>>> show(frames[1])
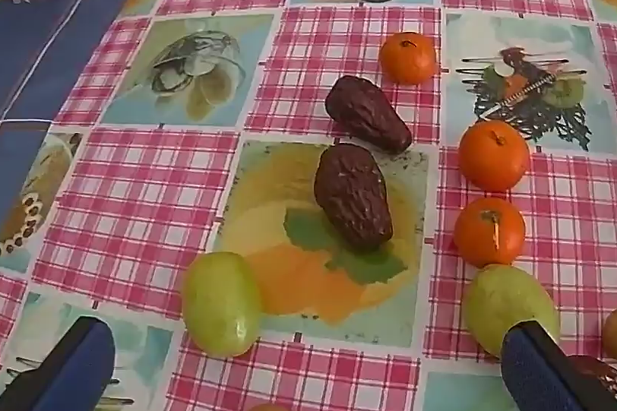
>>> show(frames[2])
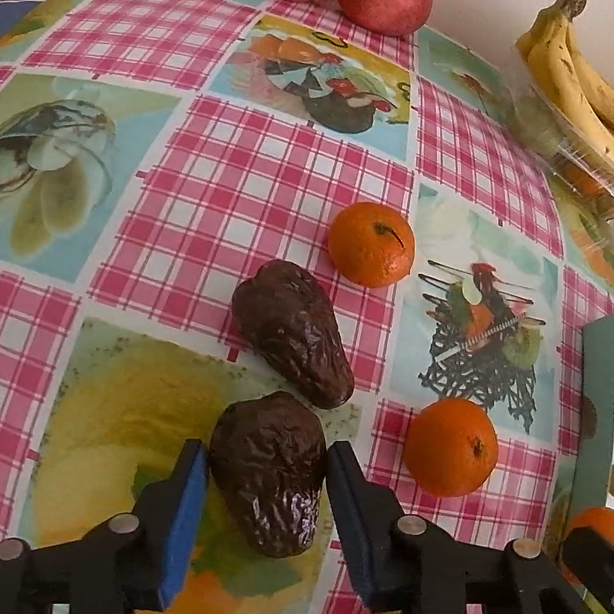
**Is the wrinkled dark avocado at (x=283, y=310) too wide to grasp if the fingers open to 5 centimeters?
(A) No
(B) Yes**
A

